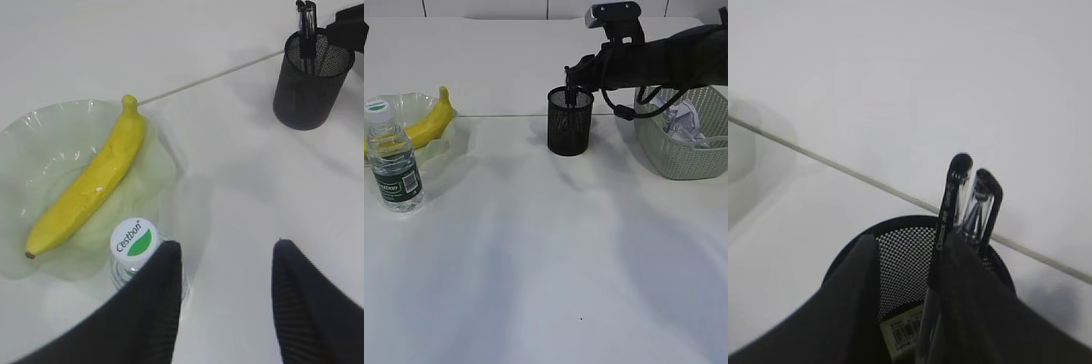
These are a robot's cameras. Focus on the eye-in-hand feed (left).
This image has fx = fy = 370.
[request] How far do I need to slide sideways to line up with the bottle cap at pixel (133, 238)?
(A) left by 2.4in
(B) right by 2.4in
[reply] A
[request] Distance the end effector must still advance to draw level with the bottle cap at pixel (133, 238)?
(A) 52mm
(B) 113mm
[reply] B
